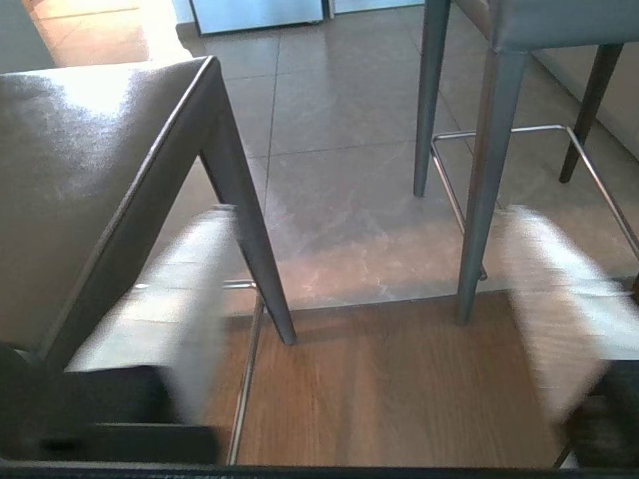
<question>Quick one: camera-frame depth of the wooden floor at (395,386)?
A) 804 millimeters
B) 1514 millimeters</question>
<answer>A) 804 millimeters</answer>
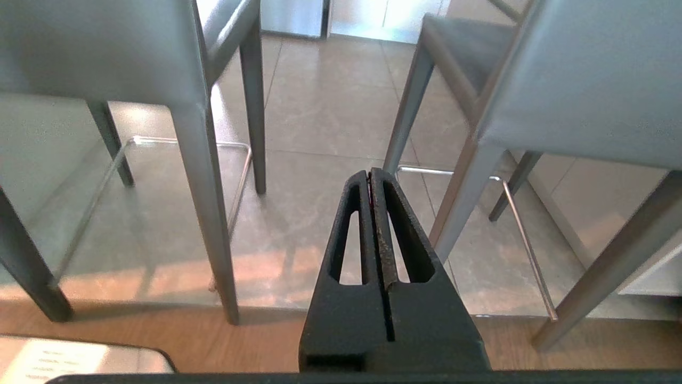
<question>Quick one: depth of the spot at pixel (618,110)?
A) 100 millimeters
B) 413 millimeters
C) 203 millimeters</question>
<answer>B) 413 millimeters</answer>
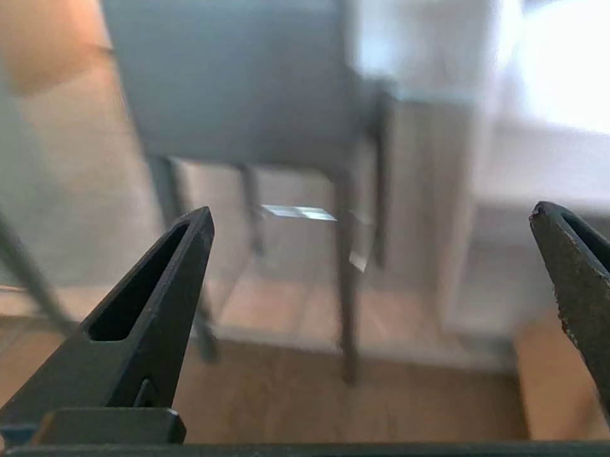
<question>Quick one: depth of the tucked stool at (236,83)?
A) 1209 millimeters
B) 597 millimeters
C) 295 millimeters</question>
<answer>B) 597 millimeters</answer>
